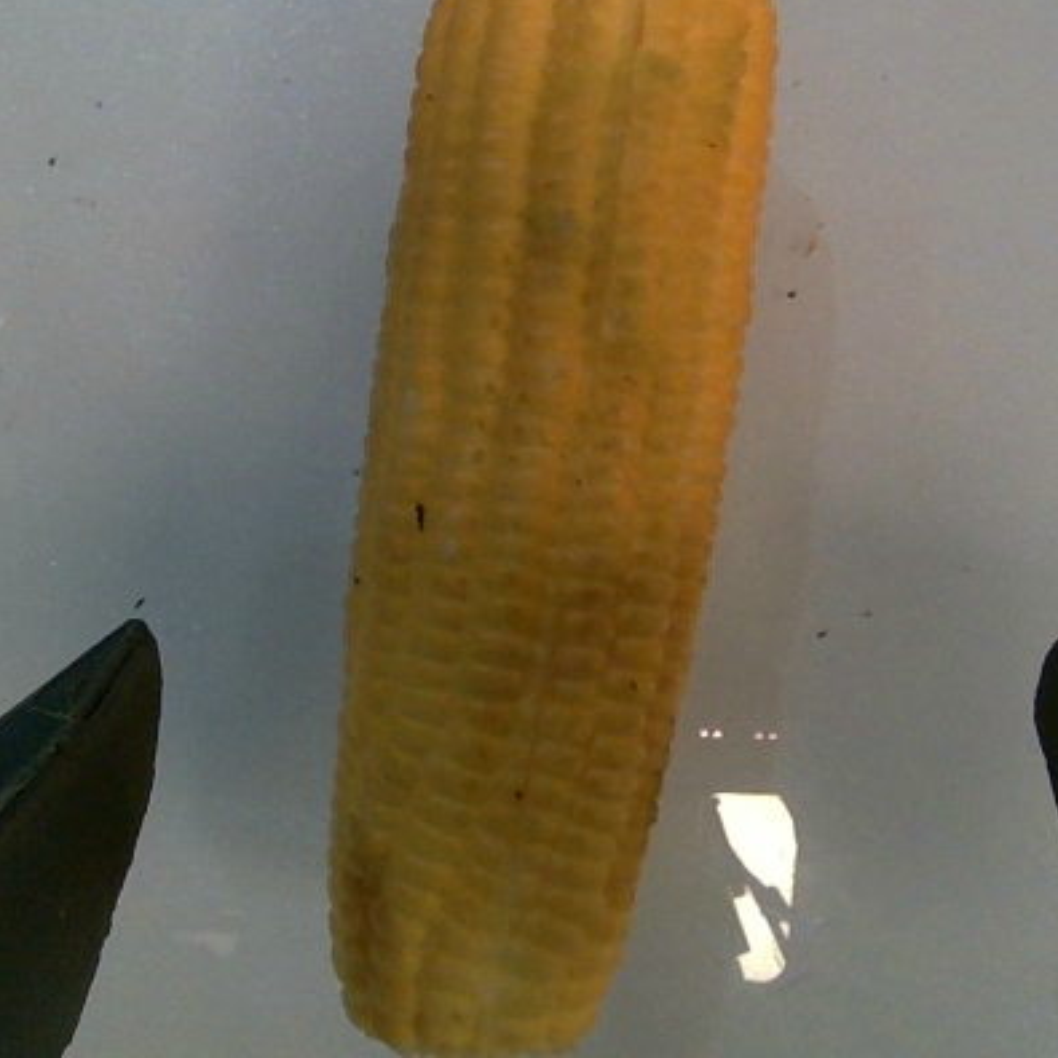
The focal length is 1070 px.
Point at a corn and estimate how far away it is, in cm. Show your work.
Position in the image: (590, 127)
Edge pixels: (368, 445), (719, 488)
Apparent size = sqrt((719 - 368)**2 + (488 - 445)**2) = 354 px
True size ~ 4.4 cm
Distance = focal length * true size / apparent size = 1070 * 4.4 / 354 = 13.3 cm
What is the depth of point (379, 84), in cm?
18.4
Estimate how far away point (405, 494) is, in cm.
12.9
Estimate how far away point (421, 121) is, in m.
0.137
